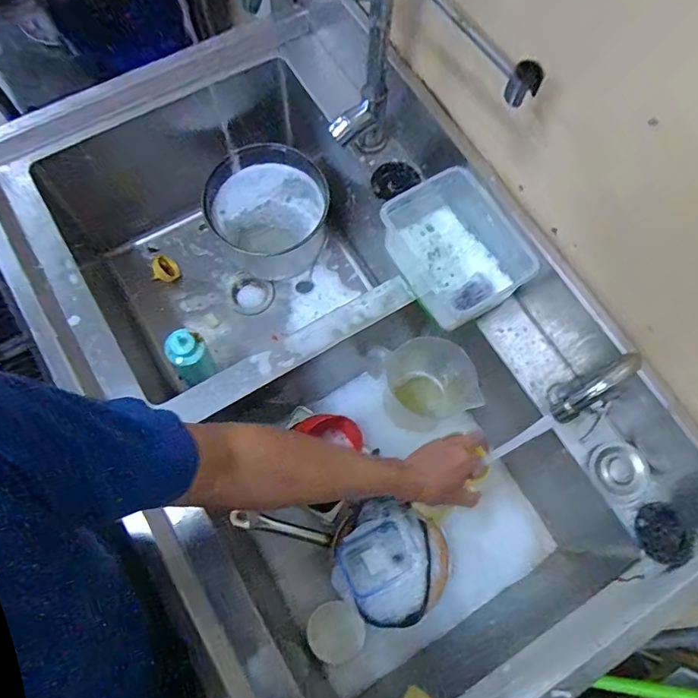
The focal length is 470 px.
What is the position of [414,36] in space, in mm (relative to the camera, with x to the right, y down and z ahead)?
(95, -444, 733)

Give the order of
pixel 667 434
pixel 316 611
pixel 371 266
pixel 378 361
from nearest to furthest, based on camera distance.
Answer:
pixel 667 434 < pixel 316 611 < pixel 378 361 < pixel 371 266

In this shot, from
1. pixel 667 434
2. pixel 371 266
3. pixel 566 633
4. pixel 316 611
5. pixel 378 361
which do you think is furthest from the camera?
pixel 371 266

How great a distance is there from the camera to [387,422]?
0.991m

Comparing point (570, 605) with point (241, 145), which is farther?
point (241, 145)

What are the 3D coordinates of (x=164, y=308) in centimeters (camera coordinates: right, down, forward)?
(-40.2, -8.1, 104.3)

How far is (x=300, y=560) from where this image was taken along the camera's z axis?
2.626 feet

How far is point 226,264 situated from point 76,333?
1.496ft

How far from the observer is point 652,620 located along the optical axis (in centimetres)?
57.3

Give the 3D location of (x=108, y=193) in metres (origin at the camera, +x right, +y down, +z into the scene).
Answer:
(-0.498, -0.315, 1.021)

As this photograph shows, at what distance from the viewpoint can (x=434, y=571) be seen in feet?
2.493

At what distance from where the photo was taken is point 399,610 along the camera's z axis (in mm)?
728

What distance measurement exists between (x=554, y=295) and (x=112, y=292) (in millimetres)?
867

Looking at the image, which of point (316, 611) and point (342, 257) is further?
point (342, 257)

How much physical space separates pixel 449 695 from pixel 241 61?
1.171 meters

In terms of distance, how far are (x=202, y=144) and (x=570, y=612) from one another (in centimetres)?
111.5

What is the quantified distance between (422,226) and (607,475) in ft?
1.576

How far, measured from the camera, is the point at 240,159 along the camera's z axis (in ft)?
3.720

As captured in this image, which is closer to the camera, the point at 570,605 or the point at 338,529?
the point at 570,605

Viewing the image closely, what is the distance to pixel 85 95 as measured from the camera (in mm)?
888

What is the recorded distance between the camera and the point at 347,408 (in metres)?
0.985

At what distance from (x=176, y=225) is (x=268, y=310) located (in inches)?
11.88

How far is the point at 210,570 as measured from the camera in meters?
0.599
